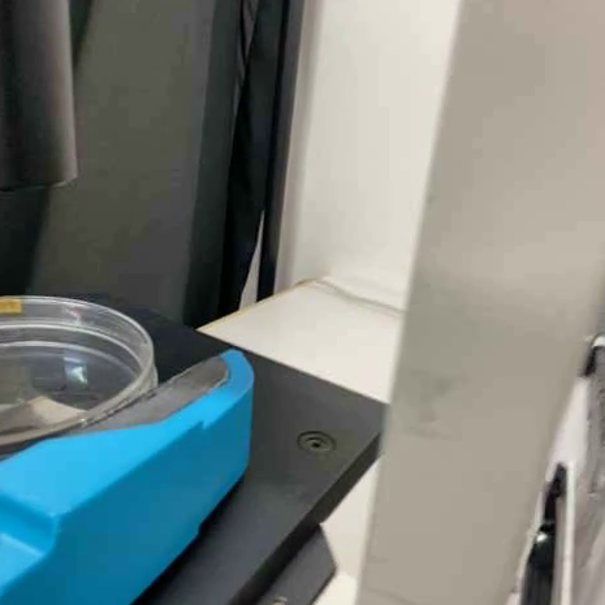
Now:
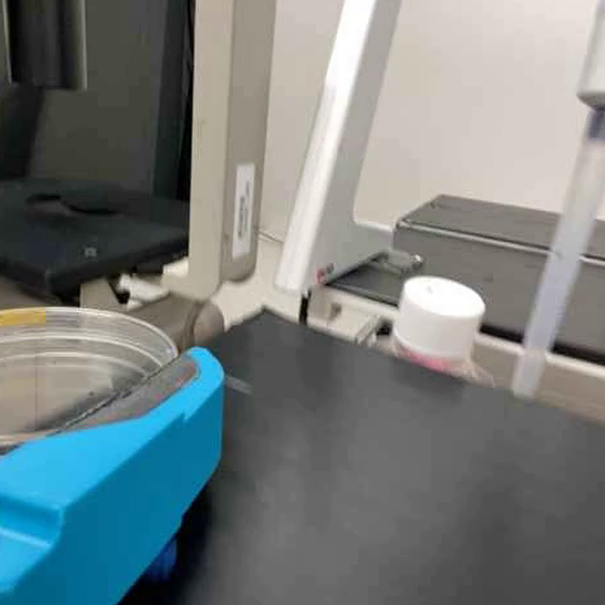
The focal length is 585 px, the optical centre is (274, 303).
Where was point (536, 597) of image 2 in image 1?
out of view
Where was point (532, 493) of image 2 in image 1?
out of view
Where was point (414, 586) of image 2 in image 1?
out of view
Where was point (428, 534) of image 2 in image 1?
out of view
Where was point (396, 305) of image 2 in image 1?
out of view
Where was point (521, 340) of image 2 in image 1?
out of view
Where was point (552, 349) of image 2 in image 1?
out of view
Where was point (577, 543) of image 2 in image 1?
out of view
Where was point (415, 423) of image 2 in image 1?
out of view
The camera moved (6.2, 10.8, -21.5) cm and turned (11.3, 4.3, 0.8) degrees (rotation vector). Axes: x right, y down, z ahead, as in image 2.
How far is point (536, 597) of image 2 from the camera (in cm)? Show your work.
In image 1: out of view, so can't triangulate
Depth by eye ≈ 14.7 cm
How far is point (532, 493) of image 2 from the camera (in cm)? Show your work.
In image 1: out of view, so can't triangulate
Depth by eye ≈ 18.7 cm
